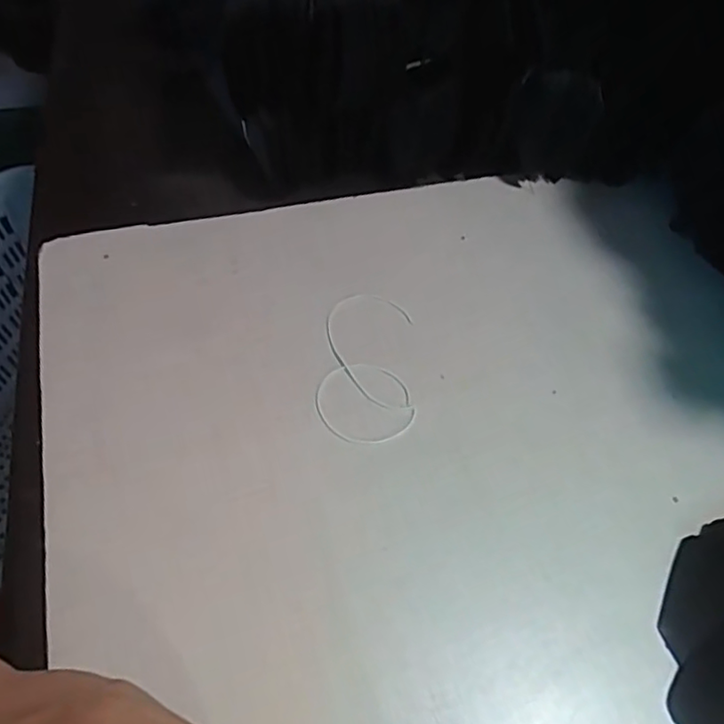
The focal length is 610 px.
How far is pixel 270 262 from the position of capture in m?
0.423

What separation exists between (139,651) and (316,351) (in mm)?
189

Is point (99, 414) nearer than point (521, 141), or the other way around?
point (99, 414)

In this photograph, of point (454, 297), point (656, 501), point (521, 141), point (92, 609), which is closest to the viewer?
point (92, 609)

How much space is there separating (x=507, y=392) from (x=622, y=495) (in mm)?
87

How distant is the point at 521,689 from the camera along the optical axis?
0.285m

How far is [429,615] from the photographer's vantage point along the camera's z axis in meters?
0.299

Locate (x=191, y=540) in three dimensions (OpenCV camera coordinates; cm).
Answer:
(-8.9, 9.3, 31.7)

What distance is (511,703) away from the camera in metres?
0.281

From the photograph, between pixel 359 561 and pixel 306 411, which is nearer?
pixel 359 561

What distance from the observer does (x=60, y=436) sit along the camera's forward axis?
338 millimetres

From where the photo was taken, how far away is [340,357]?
0.383m

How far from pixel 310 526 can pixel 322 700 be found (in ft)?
0.272

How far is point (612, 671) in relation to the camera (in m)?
0.294

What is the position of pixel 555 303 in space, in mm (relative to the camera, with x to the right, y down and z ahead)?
(134, -40, 420)

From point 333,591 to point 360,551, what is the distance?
0.079ft

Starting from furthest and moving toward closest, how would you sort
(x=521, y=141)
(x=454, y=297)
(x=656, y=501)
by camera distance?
(x=521, y=141), (x=454, y=297), (x=656, y=501)

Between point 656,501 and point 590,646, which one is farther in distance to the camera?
point 656,501

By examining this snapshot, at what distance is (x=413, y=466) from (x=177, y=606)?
14.2cm

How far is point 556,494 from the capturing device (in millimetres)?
345

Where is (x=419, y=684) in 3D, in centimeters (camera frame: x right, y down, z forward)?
(2.7, 14.9, 28.1)

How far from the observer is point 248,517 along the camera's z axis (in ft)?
1.072
